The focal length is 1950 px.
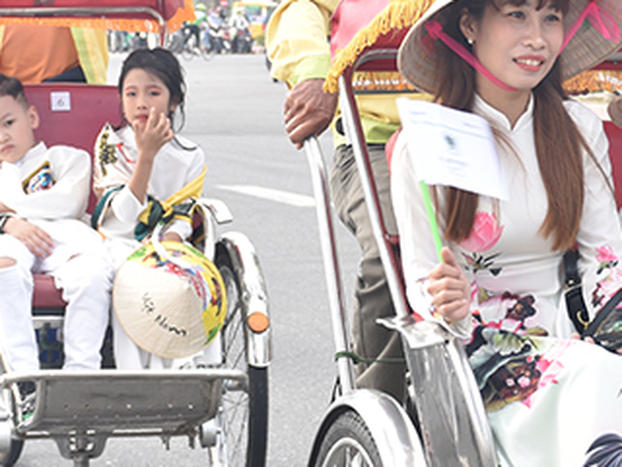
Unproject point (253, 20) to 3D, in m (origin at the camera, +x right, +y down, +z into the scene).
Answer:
(-2.29, -8.50, 77.87)

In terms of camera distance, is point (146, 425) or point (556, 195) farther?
point (146, 425)

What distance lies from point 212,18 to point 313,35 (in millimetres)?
66718

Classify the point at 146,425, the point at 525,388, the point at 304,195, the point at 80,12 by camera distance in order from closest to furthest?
the point at 525,388 → the point at 146,425 → the point at 80,12 → the point at 304,195

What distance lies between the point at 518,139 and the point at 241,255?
2264mm

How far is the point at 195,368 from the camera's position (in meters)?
5.62

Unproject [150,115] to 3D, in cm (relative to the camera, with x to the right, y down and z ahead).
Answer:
(-51, -37, 615)

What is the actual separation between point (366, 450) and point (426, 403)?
0.47 feet

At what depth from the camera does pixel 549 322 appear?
383 cm

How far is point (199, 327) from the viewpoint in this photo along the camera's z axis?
5.74 m

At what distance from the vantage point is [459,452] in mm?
3513

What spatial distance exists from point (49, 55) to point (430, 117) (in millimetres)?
3651

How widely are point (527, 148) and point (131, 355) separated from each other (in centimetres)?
218

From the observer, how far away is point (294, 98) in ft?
13.9

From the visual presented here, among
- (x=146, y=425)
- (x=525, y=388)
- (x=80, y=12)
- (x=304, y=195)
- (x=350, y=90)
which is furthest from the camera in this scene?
(x=304, y=195)

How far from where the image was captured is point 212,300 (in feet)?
19.0

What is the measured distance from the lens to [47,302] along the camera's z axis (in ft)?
19.3

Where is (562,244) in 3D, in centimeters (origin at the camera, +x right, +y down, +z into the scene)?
(49, 2, 383)

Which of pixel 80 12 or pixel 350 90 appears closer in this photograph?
pixel 350 90

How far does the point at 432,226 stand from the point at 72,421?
2.14 metres

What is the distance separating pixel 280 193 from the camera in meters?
16.2

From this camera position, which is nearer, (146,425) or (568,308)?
(568,308)

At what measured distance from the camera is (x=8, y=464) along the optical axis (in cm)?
653
